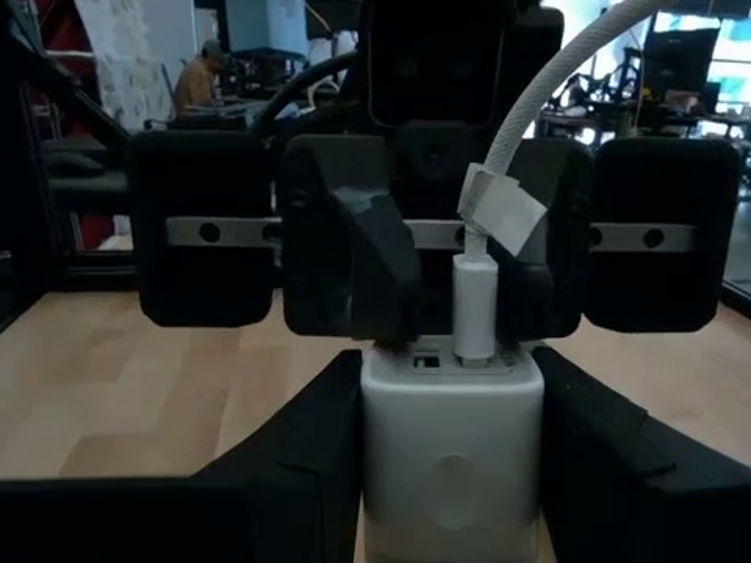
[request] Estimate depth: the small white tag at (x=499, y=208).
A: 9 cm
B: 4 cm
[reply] A
